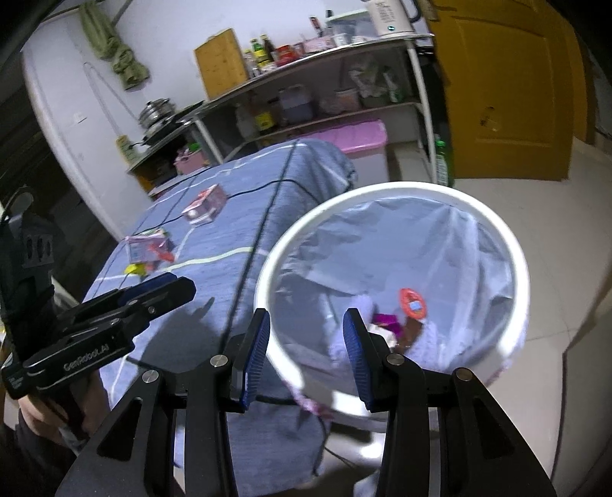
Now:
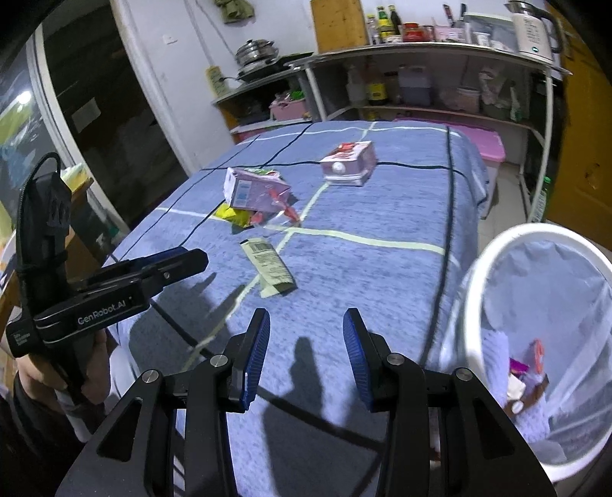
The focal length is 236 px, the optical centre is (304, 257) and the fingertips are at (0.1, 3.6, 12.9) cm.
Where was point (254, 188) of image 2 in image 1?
[142, 246]
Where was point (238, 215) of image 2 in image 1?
[139, 268]
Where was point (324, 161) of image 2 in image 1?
[184, 212]
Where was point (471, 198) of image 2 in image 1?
[304, 197]
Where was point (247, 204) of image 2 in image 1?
[140, 259]
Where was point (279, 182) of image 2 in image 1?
[159, 237]
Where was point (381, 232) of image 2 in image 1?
[215, 251]
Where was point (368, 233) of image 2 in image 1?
[208, 254]
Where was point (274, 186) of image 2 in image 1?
[155, 241]
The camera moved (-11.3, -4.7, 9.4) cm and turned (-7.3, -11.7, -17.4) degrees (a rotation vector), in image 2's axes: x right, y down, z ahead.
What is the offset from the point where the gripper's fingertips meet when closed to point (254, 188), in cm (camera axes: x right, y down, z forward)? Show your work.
Same point in image 1: (142, 246)
Lens distortion: too large to triangulate
Estimated depth ≈ 25.1 cm
Right of the camera ≈ -5.5 cm
Down from the camera ≈ -7.7 cm
From the fingertips = (right, down, depth) - fingertips = (-5.5, -7.7, 25.1) - (0.1, 3.6, 12.9) = (-5.6, -11.3, 12.2) cm
Would closing now pinch that exact spot? no
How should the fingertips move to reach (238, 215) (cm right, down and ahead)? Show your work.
Same point in image 1: (139, 268)
Lens distortion: too large to triangulate
Estimated depth ≈ 26.8 cm
Right of the camera ≈ -7.7 cm
Down from the camera ≈ -4.9 cm
From the fingertips = (right, down, depth) - fingertips = (-7.7, -4.9, 26.8) - (0.1, 3.6, 12.9) = (-7.8, -8.5, 13.9) cm
Would closing now pinch that exact spot? no
